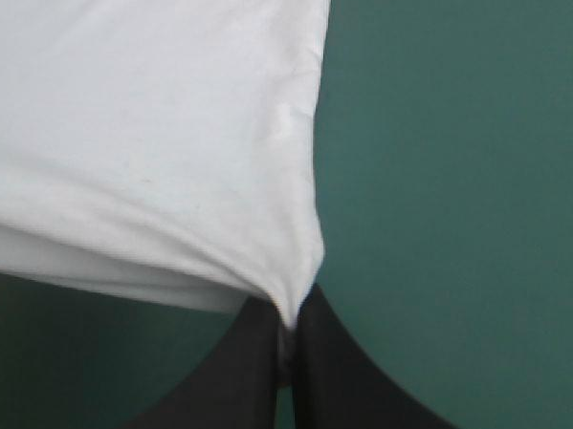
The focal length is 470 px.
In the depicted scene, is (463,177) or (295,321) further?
(463,177)

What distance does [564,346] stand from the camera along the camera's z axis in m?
0.276

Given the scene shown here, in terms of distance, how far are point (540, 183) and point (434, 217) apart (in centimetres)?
7.0

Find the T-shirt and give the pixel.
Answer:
(139, 137)

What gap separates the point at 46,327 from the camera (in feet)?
0.887

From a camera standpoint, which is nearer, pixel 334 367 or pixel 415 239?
pixel 334 367

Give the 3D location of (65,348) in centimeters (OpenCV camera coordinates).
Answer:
(-12.3, 7.5, 26.9)

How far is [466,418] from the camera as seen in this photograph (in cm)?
26.7

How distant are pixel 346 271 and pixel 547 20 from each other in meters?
0.219

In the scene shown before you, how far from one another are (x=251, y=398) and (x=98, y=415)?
9.07 inches

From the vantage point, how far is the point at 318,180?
0.955ft

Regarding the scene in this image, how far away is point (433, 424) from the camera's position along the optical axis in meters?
0.065

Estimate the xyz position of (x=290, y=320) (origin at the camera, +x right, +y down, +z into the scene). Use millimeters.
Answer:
(1, 23, 105)

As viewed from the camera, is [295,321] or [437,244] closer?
[295,321]

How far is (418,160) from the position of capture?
0.969ft

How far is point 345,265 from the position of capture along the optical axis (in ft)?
0.925

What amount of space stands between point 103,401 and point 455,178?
0.792 feet

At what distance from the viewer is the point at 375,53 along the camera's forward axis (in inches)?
12.18
